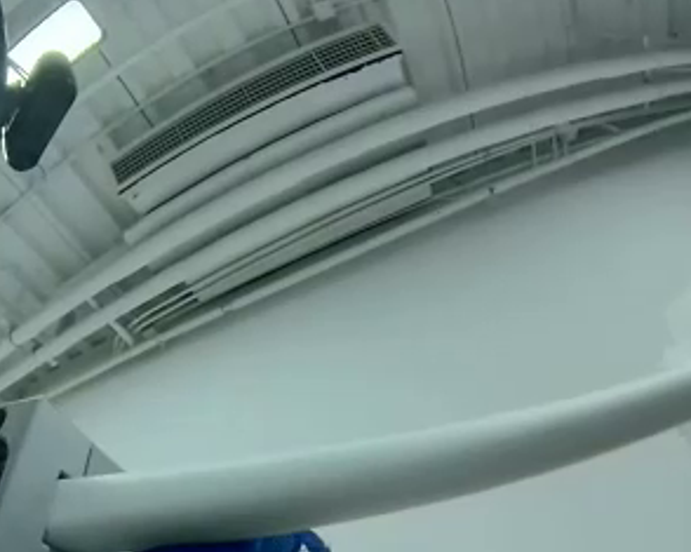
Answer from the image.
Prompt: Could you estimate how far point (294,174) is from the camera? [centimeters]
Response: About 147.5 cm

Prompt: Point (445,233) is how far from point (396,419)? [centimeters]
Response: About 97.1 cm

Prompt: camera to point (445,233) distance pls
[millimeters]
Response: About 1773 mm

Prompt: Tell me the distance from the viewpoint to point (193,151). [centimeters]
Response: About 138.6 cm

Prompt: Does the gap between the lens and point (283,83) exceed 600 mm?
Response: Yes

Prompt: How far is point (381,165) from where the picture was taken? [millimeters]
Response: About 1605 mm

